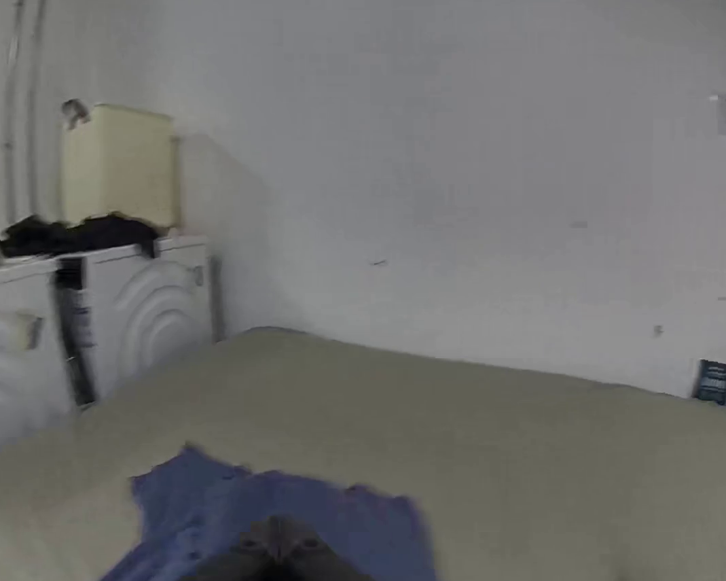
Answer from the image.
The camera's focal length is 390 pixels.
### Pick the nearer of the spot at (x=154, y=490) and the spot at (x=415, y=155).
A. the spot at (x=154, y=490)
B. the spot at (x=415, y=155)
A.

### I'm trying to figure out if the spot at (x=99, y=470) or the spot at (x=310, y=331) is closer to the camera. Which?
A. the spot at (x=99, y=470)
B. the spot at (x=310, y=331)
A.

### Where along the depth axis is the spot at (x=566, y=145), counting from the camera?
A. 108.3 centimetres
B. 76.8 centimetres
A.

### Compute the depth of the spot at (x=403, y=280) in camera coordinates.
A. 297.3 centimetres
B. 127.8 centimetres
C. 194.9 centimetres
B.

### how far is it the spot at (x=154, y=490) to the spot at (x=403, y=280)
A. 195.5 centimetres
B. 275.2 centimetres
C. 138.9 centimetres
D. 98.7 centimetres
D.

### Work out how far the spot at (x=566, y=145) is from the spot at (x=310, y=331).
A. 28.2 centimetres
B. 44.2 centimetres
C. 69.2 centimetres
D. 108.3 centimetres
D.

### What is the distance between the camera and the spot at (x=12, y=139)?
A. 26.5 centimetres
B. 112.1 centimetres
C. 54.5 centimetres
B.

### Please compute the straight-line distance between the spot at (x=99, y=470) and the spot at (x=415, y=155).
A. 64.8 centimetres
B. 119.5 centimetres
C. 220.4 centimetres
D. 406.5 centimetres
B.

